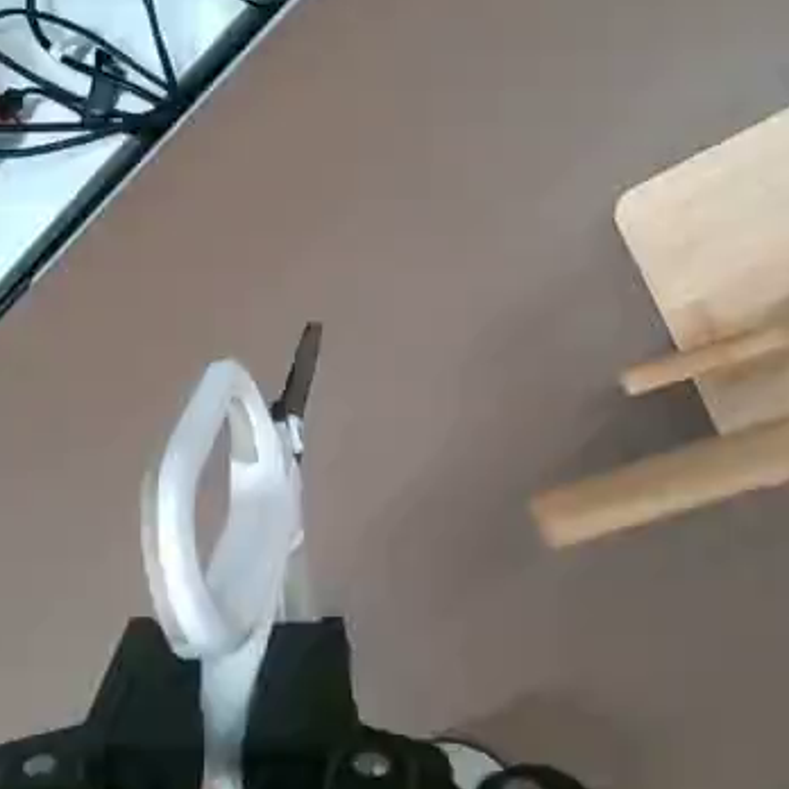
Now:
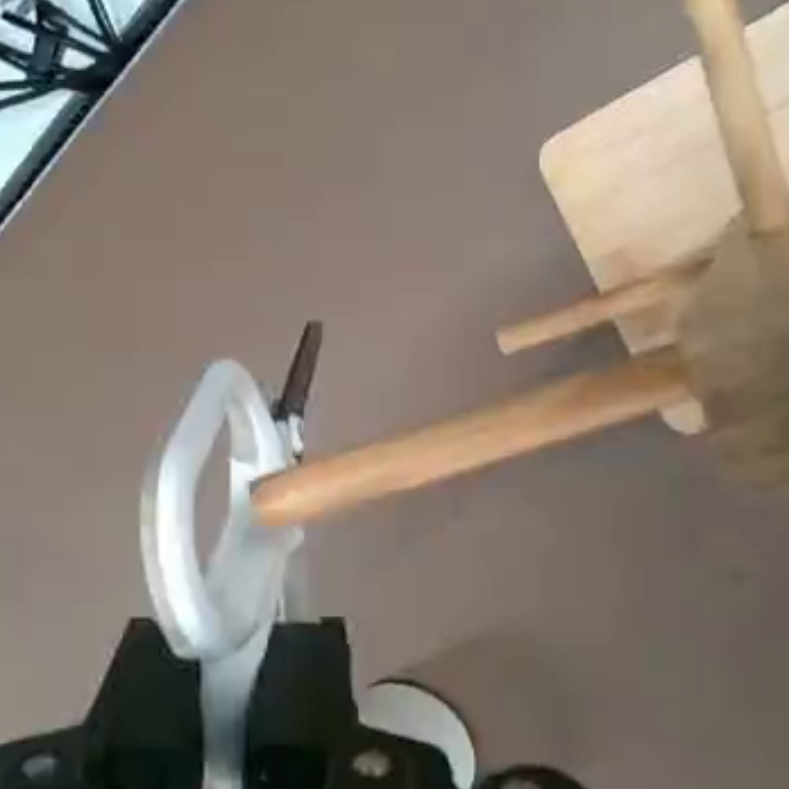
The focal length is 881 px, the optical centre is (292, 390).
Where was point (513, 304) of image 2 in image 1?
[583, 355]
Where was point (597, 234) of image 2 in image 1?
[673, 288]
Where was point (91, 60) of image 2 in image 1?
[150, 105]
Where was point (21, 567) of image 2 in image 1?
[43, 620]
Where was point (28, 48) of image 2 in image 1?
[84, 92]
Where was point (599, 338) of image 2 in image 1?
[671, 391]
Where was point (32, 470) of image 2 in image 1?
[62, 518]
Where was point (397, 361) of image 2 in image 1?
[460, 411]
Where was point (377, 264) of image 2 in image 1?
[442, 313]
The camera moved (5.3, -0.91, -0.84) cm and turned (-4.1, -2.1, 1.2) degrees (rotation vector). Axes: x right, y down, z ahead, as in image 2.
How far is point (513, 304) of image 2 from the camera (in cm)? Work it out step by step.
In image 1: (583, 355)
Lens distortion: small
Without the rotation = (583, 355) rotated by (4.1, 2.1, -1.2) degrees = (620, 284)
Shift in x = 620 - 513 = 107 px
Pixels from centre = 620 - 292 = 328 px
Depth = (focal length · move right - pixels from centre · move ahead) / shift = (881 · 5.3 - 328 · (-0.84)) / 107 = (4669.3 - (-275.52)) / 107 = 4944.82 / 107 = 46.2 cm
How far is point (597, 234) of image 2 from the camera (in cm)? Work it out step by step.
In image 1: (673, 288)
Lens distortion: small
Without the rotation = (673, 288) rotated by (4.1, 2.1, -1.2) degrees = (714, 213)
Shift in x = 714 - 597 = 117 px
Pixels from centre = 714 - 292 = 422 px
Depth = (focal length · move right - pixels from centre · move ahead) / shift = (881 · 5.3 - 422 · (-0.84)) / 117 = (4669.3 - (-354.48)) / 117 = 5023.78 / 117 = 42.9 cm
